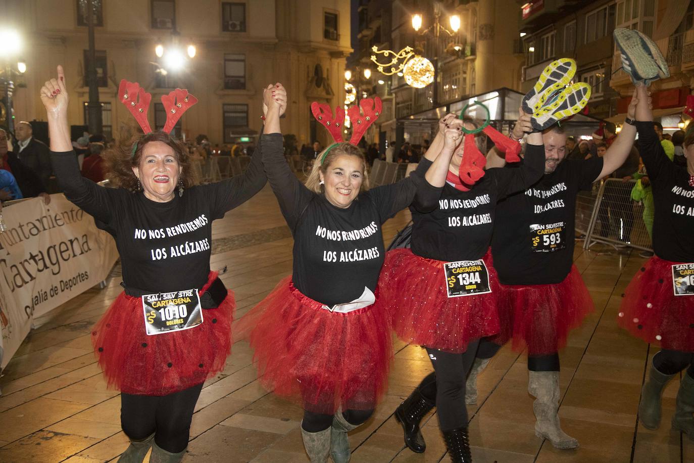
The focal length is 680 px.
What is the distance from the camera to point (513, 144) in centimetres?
389

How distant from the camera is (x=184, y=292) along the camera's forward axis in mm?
3422

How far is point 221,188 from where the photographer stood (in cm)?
366

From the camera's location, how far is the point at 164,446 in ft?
11.0

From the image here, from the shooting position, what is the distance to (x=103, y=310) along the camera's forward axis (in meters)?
7.87

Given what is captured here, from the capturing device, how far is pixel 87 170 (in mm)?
11273

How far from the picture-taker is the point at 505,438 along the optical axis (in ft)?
14.5

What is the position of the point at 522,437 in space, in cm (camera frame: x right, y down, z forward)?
(115, 135, 442)

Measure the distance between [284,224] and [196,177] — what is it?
11.7 m

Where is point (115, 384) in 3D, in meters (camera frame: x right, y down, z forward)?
(-1.17, 0.77, 3.42)

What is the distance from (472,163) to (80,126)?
21454 mm

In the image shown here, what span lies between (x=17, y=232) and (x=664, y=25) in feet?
70.9

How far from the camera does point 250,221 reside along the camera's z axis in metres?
15.9

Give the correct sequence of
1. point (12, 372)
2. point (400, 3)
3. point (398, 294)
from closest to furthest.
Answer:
point (398, 294)
point (12, 372)
point (400, 3)

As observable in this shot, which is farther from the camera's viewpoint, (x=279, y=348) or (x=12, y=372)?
(x=12, y=372)

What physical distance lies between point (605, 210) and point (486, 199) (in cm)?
900

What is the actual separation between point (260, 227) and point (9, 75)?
24.0 ft

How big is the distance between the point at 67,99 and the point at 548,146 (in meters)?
2.84

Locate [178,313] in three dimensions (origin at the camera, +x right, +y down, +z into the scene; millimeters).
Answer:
(-840, 408, 3357)

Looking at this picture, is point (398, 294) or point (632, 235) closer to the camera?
point (398, 294)

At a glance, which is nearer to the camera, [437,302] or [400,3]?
[437,302]

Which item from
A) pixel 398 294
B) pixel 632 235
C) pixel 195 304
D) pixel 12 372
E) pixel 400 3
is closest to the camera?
pixel 195 304

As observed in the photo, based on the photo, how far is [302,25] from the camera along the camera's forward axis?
151 feet
